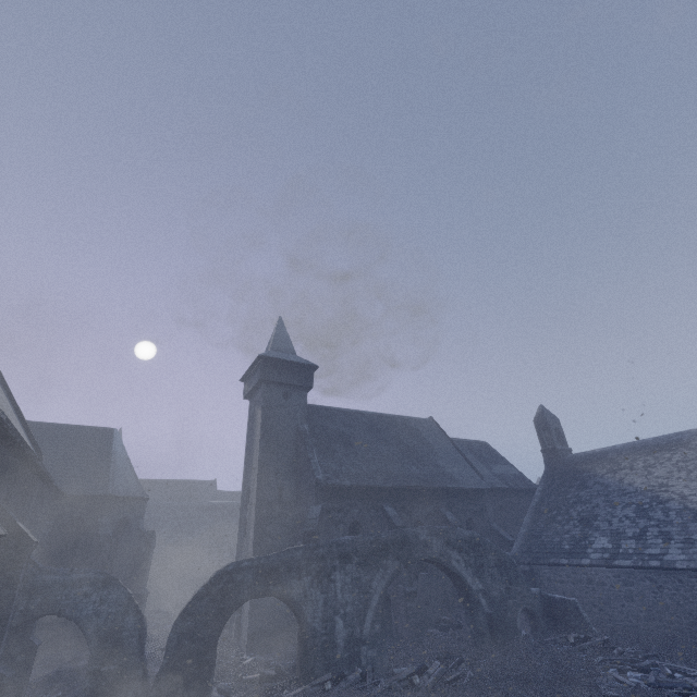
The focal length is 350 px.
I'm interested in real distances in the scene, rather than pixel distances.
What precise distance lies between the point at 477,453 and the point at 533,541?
28.8 ft

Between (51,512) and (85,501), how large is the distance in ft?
4.92

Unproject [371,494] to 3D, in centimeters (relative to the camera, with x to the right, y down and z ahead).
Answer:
(135, 843, 2005)

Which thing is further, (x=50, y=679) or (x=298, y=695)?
(x=50, y=679)

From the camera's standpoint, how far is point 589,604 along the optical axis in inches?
685

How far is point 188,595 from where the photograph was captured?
31641 mm

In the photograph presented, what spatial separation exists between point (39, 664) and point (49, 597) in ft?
25.8

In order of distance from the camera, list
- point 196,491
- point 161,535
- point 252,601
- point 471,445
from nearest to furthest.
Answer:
point 252,601
point 471,445
point 161,535
point 196,491

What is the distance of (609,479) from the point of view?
2117 cm

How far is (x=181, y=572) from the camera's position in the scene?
32.1 metres

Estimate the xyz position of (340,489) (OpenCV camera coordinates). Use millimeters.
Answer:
(-451, 7784, 19234)

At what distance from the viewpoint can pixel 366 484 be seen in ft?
64.0

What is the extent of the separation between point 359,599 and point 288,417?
1119cm

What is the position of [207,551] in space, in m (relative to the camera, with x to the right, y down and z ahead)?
(-14.02, 20.20, 34.66)

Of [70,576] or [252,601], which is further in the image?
[252,601]

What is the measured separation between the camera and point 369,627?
517 inches

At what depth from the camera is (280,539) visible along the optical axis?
61.8 ft

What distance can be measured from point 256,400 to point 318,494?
7.86 m

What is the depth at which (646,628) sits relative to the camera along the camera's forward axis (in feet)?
50.5

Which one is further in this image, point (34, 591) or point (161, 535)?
point (161, 535)

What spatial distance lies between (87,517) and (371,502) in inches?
641

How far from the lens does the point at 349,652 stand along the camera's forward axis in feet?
40.9

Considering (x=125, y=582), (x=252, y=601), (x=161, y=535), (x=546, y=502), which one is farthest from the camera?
(x=161, y=535)
